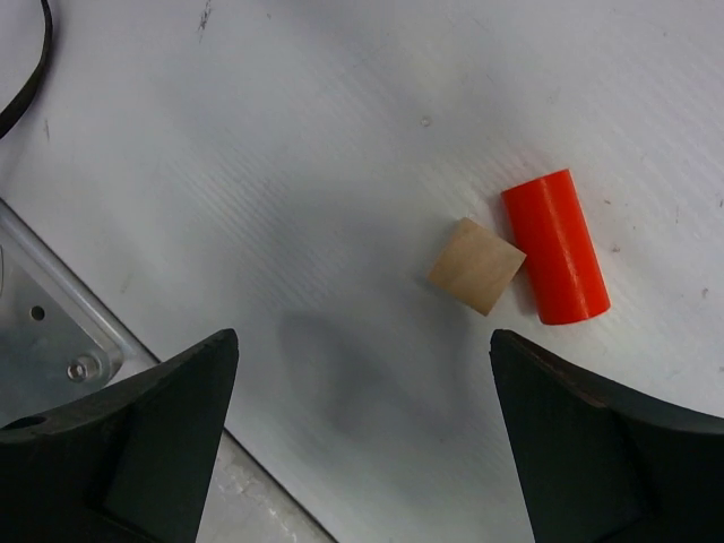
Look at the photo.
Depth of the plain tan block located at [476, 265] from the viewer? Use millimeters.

145 mm

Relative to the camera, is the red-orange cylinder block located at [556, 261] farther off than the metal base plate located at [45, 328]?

No

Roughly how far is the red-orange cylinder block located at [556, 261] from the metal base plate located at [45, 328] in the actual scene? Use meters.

0.194 m

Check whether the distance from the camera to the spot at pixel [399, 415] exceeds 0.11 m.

Yes

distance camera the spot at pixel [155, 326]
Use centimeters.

17.1 cm

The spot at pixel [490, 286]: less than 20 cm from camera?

Yes

